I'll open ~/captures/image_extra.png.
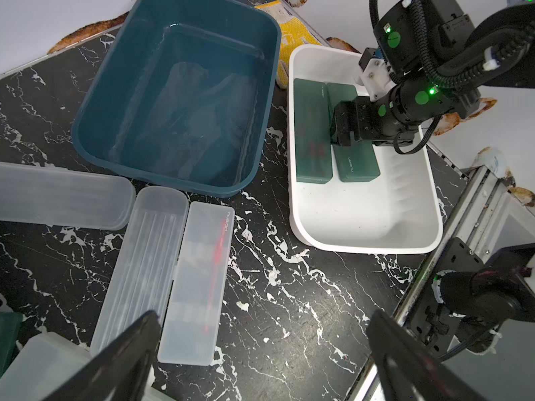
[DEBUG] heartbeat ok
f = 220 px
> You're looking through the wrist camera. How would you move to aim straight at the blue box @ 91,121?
24.1 cm left, 3.3 cm up
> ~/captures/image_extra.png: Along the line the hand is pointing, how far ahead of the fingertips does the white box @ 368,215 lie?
28.6 cm
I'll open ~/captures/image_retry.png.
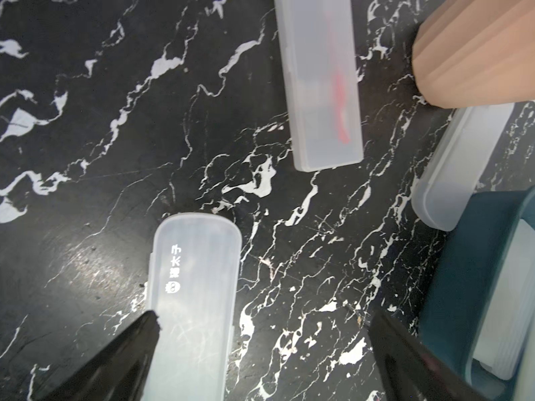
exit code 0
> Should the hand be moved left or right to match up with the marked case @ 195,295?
Left
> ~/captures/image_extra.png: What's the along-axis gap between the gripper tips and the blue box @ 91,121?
25.8 cm
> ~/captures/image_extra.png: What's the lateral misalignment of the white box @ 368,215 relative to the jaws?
18.7 cm right
